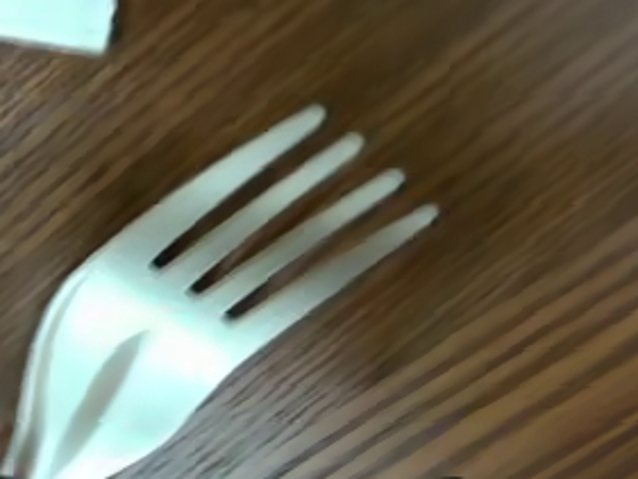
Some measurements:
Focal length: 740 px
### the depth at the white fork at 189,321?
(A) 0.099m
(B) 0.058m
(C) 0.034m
(A) 0.099m

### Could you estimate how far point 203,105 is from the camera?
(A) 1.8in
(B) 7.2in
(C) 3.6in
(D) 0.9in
(C) 3.6in

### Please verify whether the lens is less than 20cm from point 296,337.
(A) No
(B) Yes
(B) Yes

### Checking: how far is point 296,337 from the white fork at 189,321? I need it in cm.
1.6cm

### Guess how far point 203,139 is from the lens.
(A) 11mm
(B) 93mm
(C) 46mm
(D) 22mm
(B) 93mm

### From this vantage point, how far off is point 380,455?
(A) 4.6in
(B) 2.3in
(A) 4.6in

